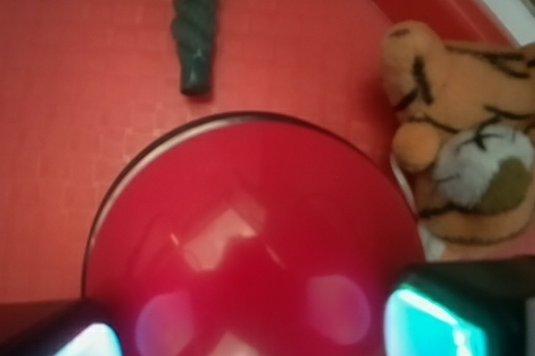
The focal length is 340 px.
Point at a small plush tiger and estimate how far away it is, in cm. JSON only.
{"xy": [484, 128], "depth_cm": 7.6}
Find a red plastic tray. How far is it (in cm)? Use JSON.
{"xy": [57, 69], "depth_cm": 10.1}
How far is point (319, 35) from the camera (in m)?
0.107
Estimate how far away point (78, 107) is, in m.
0.100
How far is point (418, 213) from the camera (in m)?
0.093
